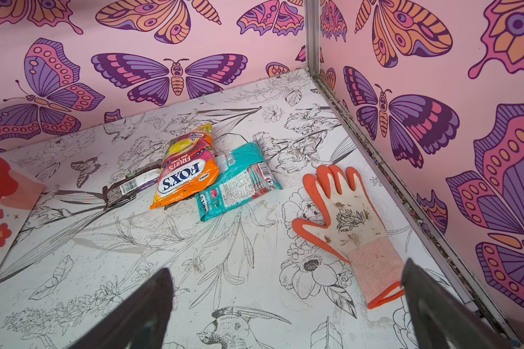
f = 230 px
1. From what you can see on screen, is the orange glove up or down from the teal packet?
down
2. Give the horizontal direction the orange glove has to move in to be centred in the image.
left
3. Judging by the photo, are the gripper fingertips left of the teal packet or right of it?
right
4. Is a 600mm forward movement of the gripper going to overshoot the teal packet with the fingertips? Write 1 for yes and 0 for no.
1
